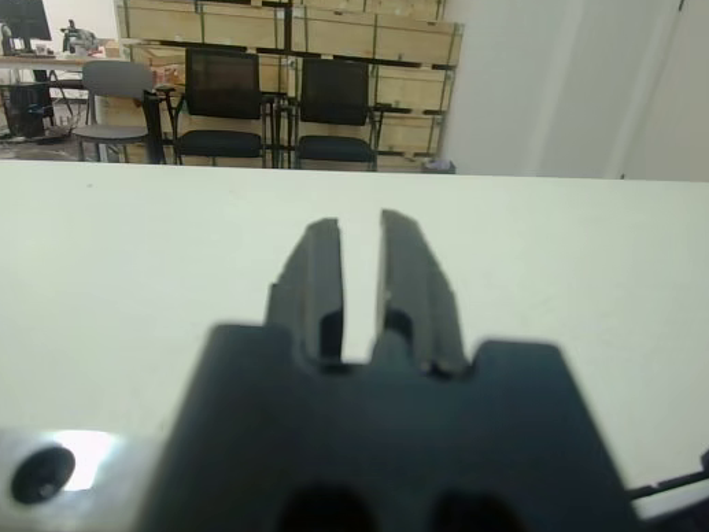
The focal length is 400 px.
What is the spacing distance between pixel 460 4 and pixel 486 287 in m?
2.642

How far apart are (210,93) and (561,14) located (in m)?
2.111

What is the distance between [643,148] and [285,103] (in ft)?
7.328

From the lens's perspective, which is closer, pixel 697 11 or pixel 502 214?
pixel 502 214

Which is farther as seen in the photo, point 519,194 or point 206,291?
point 519,194

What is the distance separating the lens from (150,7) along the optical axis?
2.416 m

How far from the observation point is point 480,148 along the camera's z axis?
8.763 ft

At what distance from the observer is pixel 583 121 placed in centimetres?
258.5

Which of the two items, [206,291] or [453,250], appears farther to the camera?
[453,250]

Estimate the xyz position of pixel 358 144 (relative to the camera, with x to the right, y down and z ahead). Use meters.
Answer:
(0.024, -0.708, 2.340)

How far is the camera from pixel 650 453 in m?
0.205

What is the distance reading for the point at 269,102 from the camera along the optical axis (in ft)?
7.482

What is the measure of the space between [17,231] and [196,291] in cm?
20.4

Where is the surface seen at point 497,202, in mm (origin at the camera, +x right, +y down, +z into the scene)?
(195, -88, 550)

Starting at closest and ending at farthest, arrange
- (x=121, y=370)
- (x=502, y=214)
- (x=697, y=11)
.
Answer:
(x=121, y=370), (x=502, y=214), (x=697, y=11)

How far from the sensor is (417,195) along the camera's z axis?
551 millimetres

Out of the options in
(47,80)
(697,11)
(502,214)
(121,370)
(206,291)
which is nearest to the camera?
(121,370)

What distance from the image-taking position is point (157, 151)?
2.041 m

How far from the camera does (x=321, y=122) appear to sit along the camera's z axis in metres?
2.305

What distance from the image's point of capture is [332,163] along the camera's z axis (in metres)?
2.288

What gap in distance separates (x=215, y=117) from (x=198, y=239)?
2.082 meters

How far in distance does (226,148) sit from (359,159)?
0.708 m

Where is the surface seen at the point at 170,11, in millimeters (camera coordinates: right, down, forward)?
(-1112, -1541, 2422)
